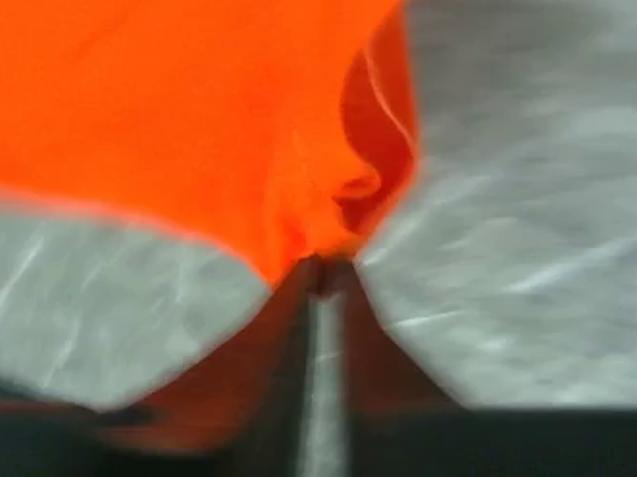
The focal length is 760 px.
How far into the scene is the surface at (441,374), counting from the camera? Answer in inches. 11.7
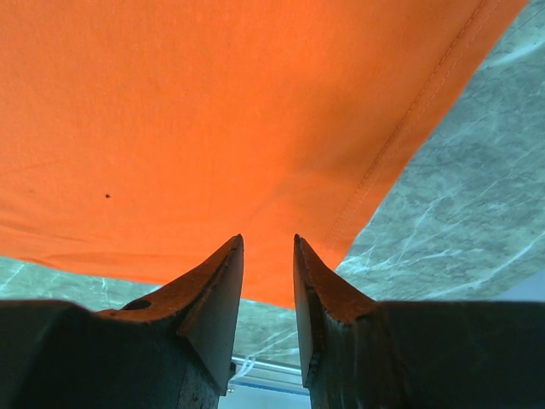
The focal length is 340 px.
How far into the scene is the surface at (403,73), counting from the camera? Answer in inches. 6.0
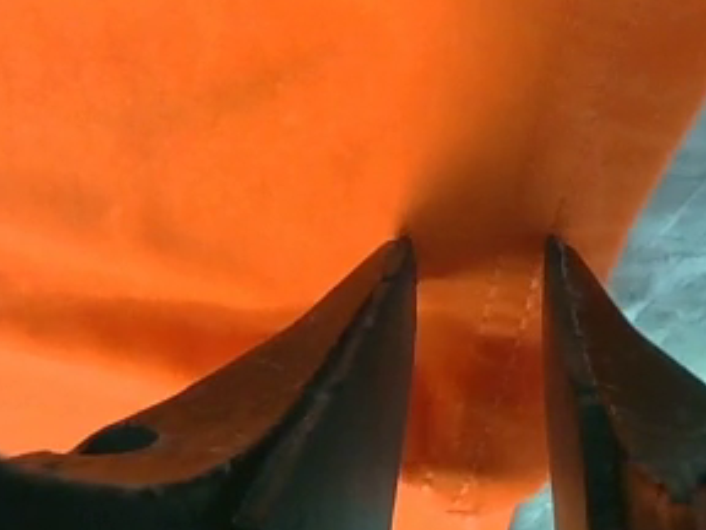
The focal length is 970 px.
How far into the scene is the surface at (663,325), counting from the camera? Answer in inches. 6.9
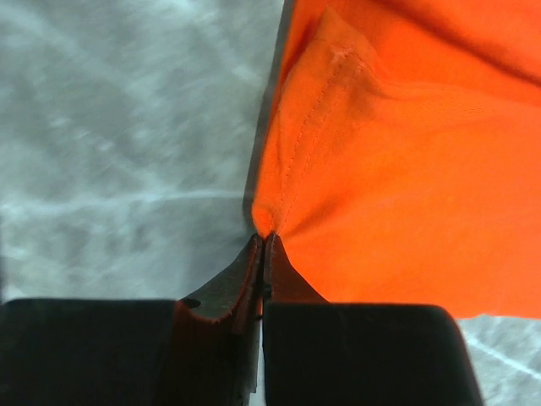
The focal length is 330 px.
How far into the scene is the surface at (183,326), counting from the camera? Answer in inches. 1.5
